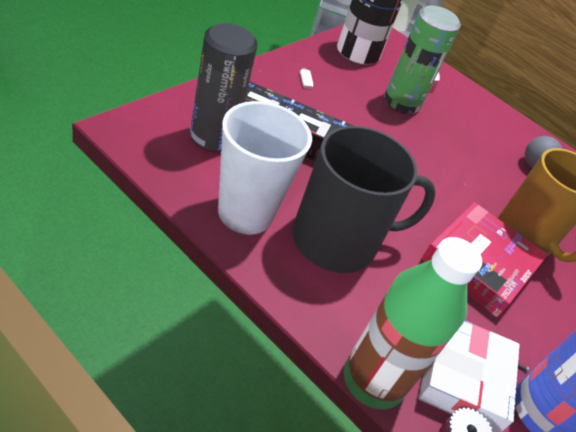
The distance from the camera to the can located at (422, 58) is 75.4 cm.
Looking at the cup located at (255, 176) and the mug located at (555, 203), the one further back is the mug.
Between the spot at pixel (305, 371) and the spot at pixel (412, 369), the one more in the foreground is the spot at pixel (412, 369).
